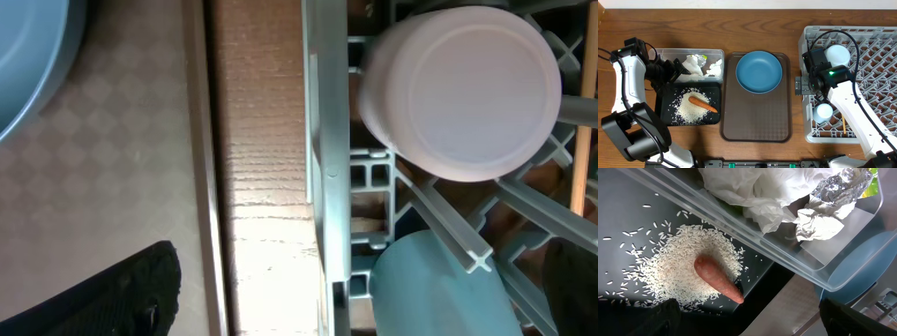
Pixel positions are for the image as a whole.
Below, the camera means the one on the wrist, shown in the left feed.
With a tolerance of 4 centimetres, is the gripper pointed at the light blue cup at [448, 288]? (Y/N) N
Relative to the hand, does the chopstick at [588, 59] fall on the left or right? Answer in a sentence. To center on the chopstick at [588, 59], the arm must translate right.
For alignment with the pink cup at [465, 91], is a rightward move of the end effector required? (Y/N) Y
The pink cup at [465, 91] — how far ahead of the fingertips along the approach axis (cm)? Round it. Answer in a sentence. The approach depth from the fingertips to the pink cup at [465, 91] is about 4 centimetres.
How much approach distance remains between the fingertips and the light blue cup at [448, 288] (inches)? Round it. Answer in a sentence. Counting only the direction the gripper points, the light blue cup at [448, 288] is ahead of the jaw tips by 2 inches.
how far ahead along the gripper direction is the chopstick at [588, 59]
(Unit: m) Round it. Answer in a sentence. The approach-axis offset between the TCP and the chopstick at [588, 59] is 0.13 metres.
